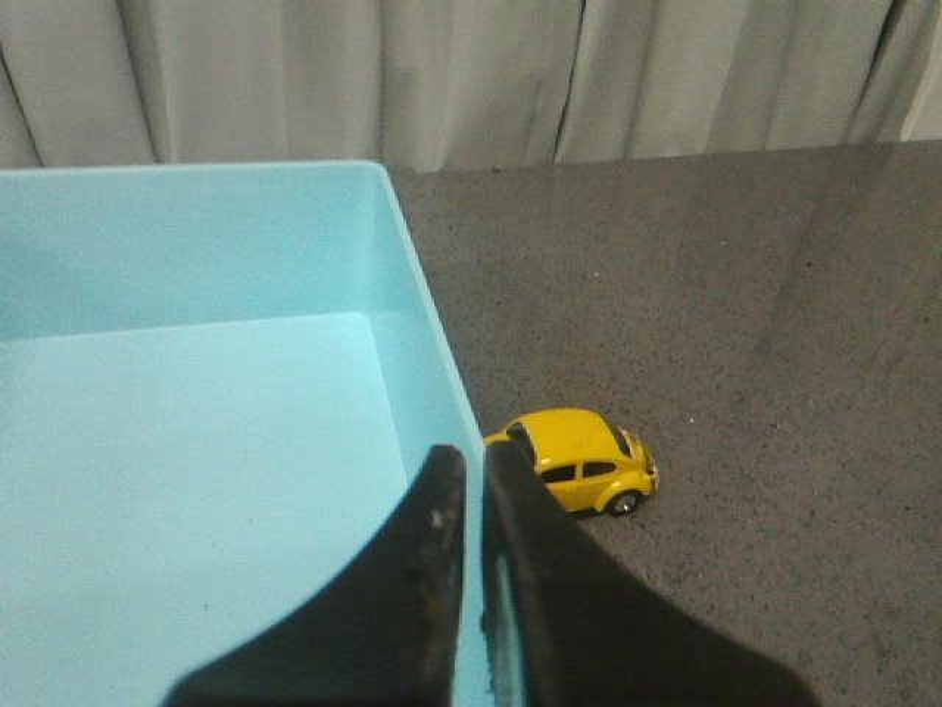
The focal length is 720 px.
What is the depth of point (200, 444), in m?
0.38
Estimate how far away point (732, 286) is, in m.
0.55
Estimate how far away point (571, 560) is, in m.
0.08
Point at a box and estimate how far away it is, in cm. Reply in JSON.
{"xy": [230, 383], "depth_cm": 41.3}
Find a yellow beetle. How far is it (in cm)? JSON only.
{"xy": [593, 464], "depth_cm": 34.5}
